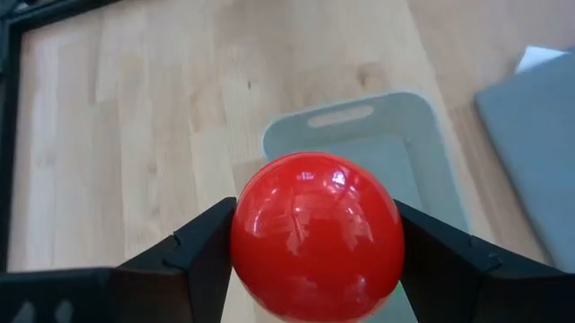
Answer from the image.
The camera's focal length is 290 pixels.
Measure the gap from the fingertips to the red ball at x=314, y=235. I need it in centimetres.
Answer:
Approximately 3.7cm
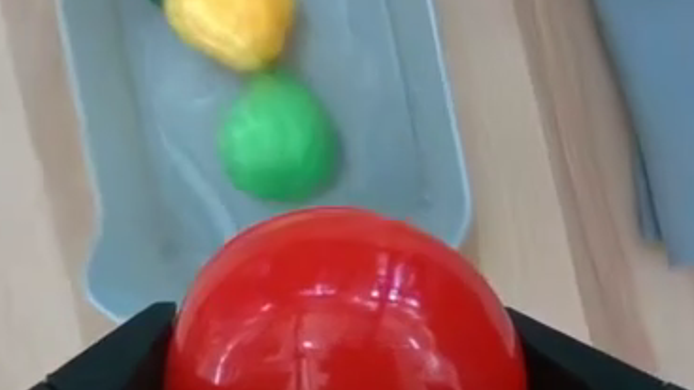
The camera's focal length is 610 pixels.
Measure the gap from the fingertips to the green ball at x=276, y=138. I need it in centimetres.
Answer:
Approximately 14.0cm
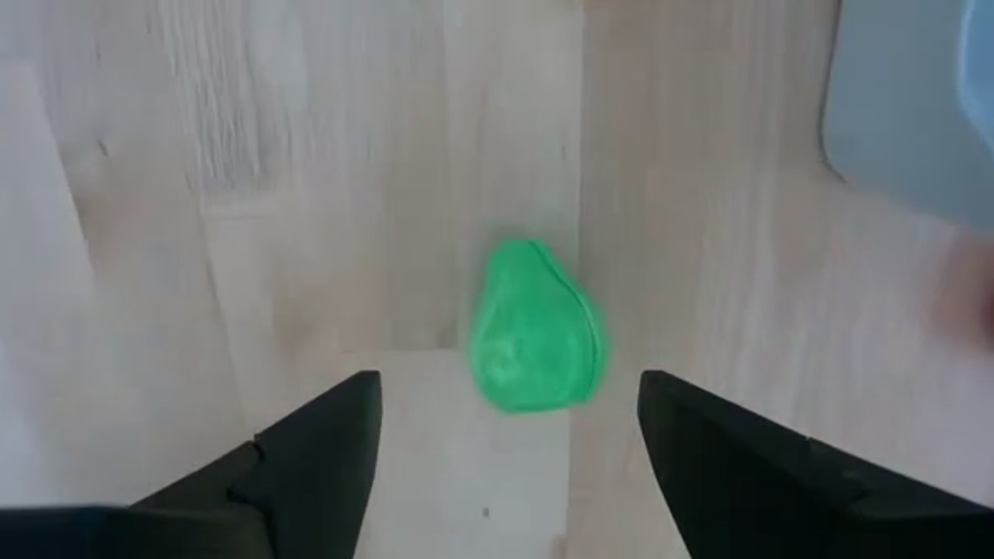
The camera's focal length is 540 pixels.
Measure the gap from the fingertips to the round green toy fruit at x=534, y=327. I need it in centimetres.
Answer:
Approximately 6.5cm
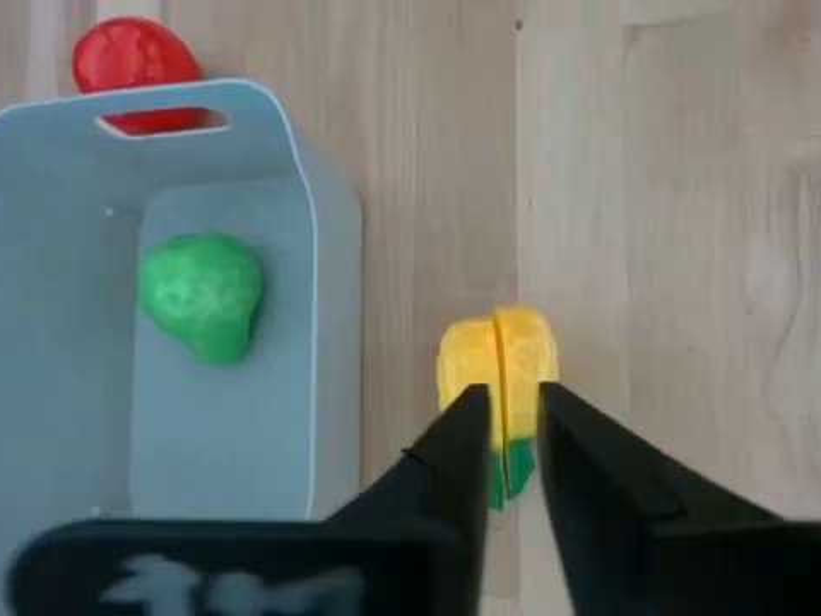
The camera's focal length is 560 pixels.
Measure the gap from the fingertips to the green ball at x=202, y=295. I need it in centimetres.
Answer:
Approximately 16.6cm
